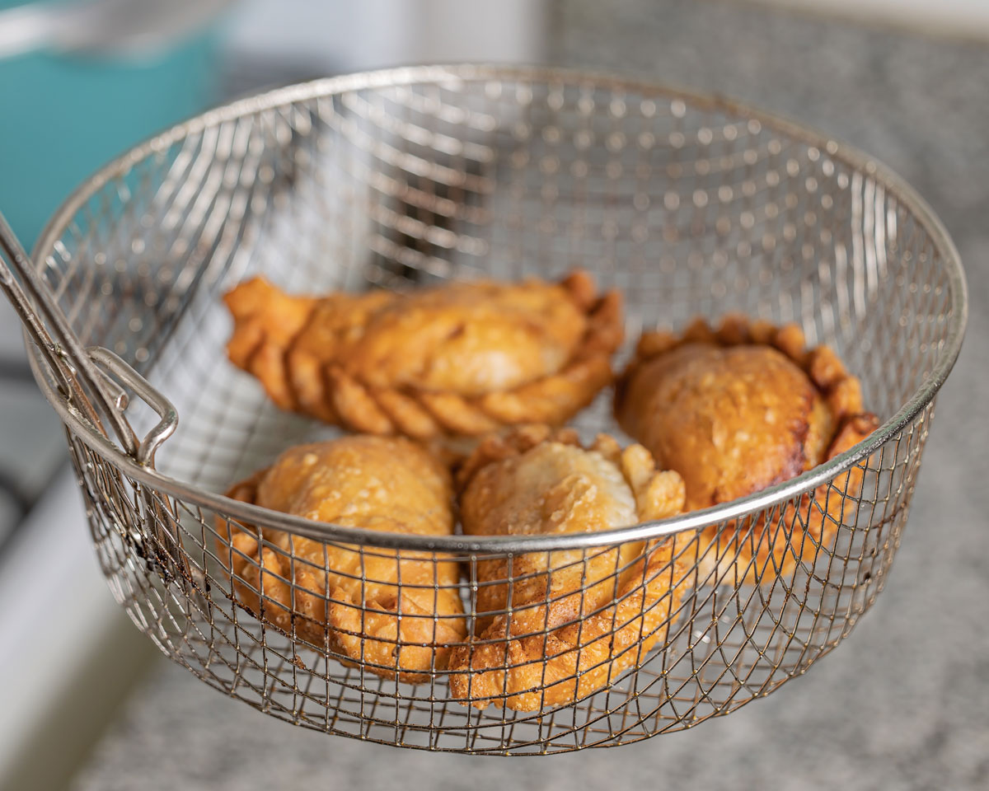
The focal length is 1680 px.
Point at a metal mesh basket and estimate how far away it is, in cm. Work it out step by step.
Pixel: (490, 218)
Edge pixels: (40, 377), (954, 343)
Span in pixels = sqrt((954 - 40)**2 + (377 - 343)**2) = 915 px
True span ~ 25.1 cm
Distance = focal length * true span / span in pixels = 1680 * 25.1 / 915 = 46.1 cm
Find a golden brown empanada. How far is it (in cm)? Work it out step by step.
Pixel: (431, 352)
Edge pixels: (229, 355), (612, 352)
Span in pixels = sqrt((612 - 229)**2 + (355 - 352)**2) = 383 px
True span ~ 9.4 cm
Distance = focal length * true span / span in pixels = 1680 * 9.4 / 383 = 41.2 cm
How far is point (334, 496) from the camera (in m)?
0.35
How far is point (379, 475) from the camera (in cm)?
36.1
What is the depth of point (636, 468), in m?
0.35
